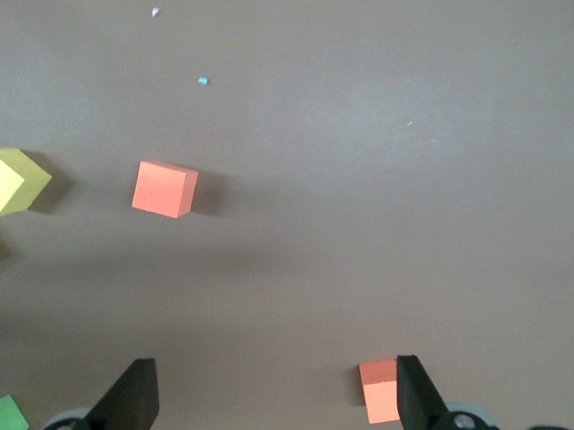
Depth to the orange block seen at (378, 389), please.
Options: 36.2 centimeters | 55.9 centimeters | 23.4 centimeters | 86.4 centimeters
55.9 centimeters
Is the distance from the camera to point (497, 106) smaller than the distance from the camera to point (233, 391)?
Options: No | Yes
Yes
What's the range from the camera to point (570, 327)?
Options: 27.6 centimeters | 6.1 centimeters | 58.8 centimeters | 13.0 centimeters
58.8 centimeters
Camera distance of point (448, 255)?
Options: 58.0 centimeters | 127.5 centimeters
58.0 centimeters
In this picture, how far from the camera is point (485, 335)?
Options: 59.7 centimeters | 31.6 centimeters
59.7 centimeters
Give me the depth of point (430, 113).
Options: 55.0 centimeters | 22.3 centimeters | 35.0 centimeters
55.0 centimeters
